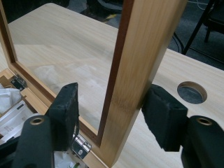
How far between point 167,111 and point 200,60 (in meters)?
1.279

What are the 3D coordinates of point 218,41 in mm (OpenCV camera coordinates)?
(848, -339, 1298)

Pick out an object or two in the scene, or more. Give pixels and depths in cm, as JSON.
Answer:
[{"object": "raised lid", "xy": [134, 70], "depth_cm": 7.4}]

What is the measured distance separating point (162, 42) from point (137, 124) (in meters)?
0.214

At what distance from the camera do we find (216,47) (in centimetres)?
125.8

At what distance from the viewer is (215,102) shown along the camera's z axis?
11.08 inches

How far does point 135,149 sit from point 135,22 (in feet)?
0.703

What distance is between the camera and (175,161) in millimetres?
226

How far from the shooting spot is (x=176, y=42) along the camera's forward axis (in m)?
1.324

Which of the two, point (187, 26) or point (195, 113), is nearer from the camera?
point (195, 113)

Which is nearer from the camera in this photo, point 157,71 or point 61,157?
point 61,157

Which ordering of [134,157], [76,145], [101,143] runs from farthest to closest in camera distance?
[134,157] > [76,145] > [101,143]

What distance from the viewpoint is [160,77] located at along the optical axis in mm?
316

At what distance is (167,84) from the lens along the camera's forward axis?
306 millimetres

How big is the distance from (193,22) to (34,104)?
1.647 metres

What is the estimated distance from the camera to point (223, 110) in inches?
10.73

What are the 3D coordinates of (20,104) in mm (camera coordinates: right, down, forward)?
(-128, 29, 199)

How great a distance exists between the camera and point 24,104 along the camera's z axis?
20.4 cm
